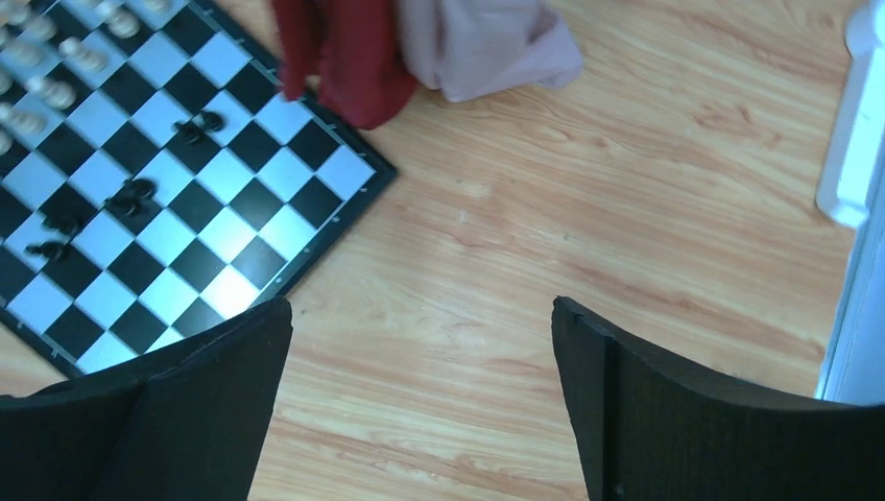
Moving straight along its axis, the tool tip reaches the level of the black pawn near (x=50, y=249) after 126 millimetres.
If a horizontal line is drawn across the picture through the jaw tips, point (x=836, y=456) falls below it.
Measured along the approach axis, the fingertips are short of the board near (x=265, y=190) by 173 millimetres.
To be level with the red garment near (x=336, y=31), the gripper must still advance 154 millimetres.
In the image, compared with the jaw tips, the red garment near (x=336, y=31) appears higher.
